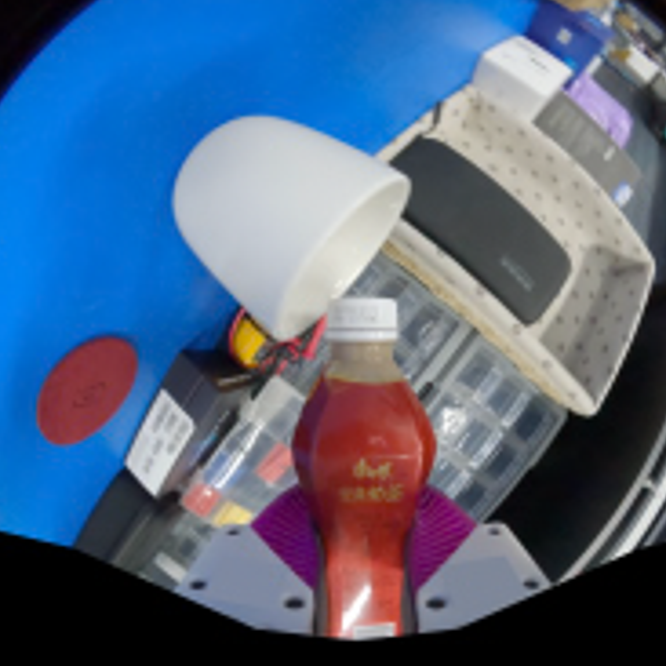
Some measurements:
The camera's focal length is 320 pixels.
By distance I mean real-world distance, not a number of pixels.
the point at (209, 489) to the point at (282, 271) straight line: 298 millimetres.
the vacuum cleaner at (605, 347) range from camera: Not in the image.
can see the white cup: Yes.
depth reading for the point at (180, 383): 237 millimetres.
